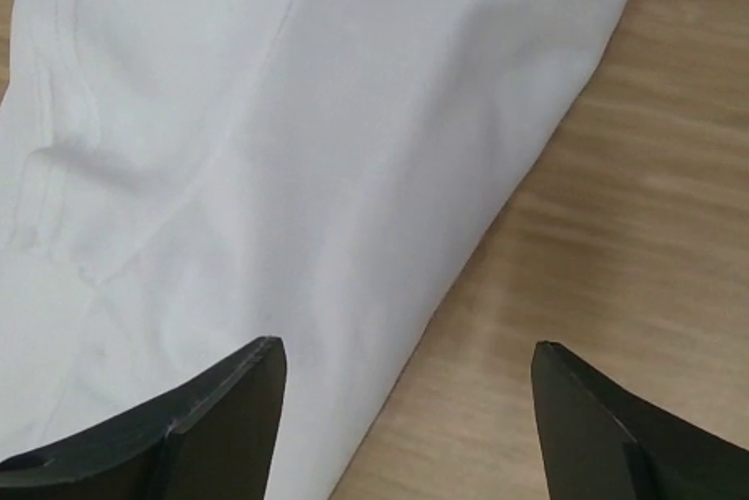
Prompt: Current distance from fingertips to the white cloth at pixel (285, 95)?
A. 28.5 cm B. 12.5 cm C. 18.8 cm
Response: B

